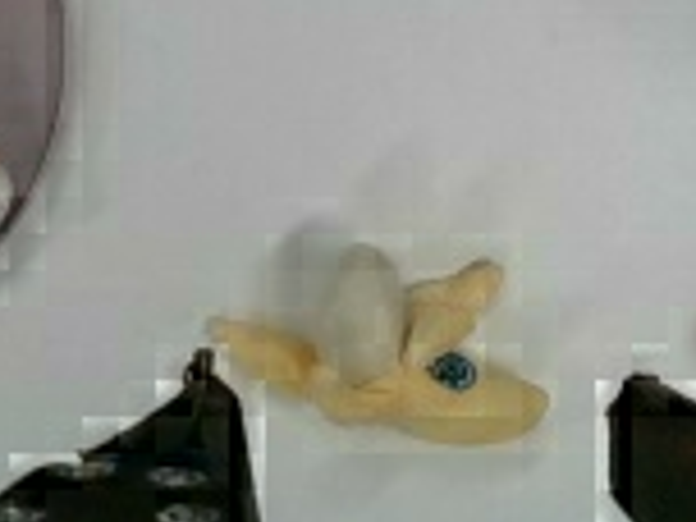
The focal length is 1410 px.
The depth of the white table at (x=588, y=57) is fifty-seven centimetres.
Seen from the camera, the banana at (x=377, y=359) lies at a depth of fifty-four centimetres.
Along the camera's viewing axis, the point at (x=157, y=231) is fifty-four centimetres out.
